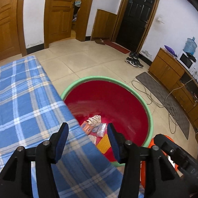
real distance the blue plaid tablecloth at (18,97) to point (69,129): 141 millimeters
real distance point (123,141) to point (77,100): 227 millimeters
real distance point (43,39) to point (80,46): 761 millimeters
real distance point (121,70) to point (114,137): 1425 millimeters
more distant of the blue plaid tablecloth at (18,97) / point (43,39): point (43,39)
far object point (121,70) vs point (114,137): point (121,70)
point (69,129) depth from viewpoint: 148 millimeters
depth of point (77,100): 287 millimeters
